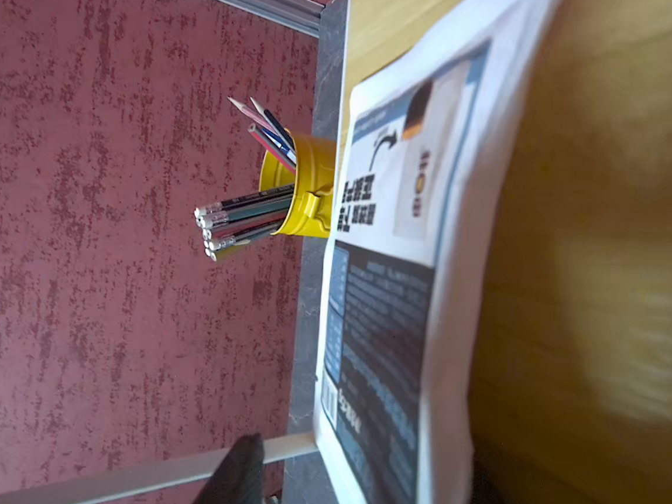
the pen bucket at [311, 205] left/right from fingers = left by 2.8 cm
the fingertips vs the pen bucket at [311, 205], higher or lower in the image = lower
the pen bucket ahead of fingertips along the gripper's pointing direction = 24.4 cm
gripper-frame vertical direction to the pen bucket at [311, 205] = down
